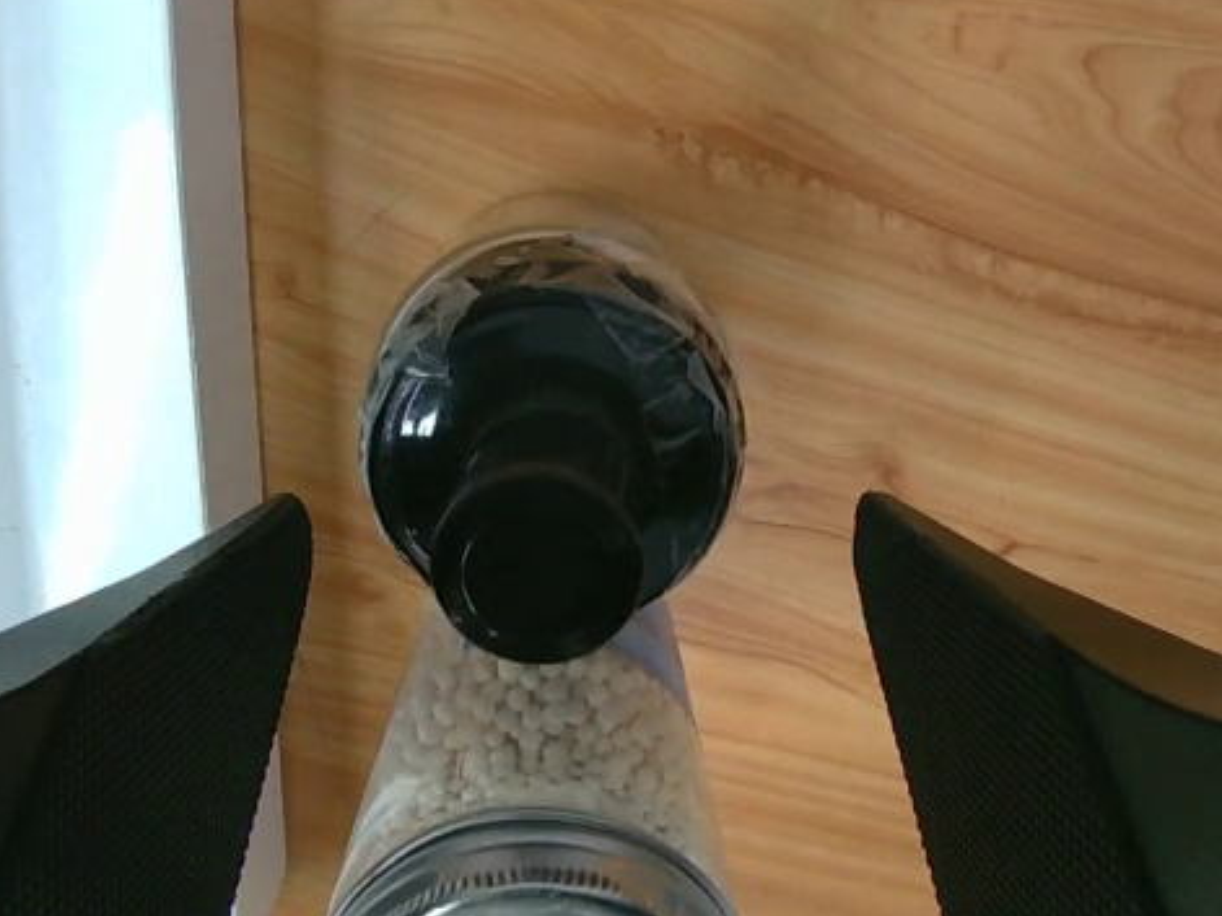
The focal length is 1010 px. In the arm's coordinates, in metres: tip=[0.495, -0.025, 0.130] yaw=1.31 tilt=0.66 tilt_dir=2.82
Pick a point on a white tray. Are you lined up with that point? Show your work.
White tray: at (201, 146)
Going straight down, the gripper lands at: (583, 511)
Offset right in the picture ~ -0.078 m
Offset up in the picture ~ 0.055 m
Picture right, in the arm's axes = (cos(yaw), sin(yaw)) = (cos(1.31), sin(1.31)) = (0.258, 0.966)
Picture up, in the arm's axes = (-sin(yaw), cos(yaw)) = (-0.966, 0.258)
Move = offset right * picture right + offset up * picture up = -0.078 * (0.258, 0.966) + 0.055 * (-0.966, 0.258) = (-0.073, -0.061) m
New position = tip + move = (0.495, -0.025) + (-0.073, -0.061) = (0.422, -0.086) m
Length of the move = sqrt((-0.073)**2 + (-0.061)**2) = 0.095 m
Lined up (within 0.02 m)? 0.095 >= 0.02, so no
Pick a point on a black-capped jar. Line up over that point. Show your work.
Black-capped jar: at (553, 452)
Going straight down, the gripper lands at: (583, 511)
Offset right in the picture ~ -0.005 m
Offset up in the picture ~ 0.017 m
Picture right, in the arm's axes = (cos(yaw), sin(yaw)) = (cos(1.31), sin(1.31)) = (0.258, 0.966)
Picture up, in the arm's axes = (-sin(yaw), cos(yaw)) = (-0.966, 0.258)
Move = offset right * picture right + offset up * picture up = -0.005 * (0.258, 0.966) + 0.017 * (-0.966, 0.258) = (-0.018, 0.000) m
New position = tip + move = (0.495, -0.025) + (-0.018, 0.000) = (0.477, -0.025) m
Length of the move = sqrt((-0.018)**2 + 0.000**2) = 0.018 m
Lined up before the move (within 0.02 m)? 0.018 < 0.02, so yes
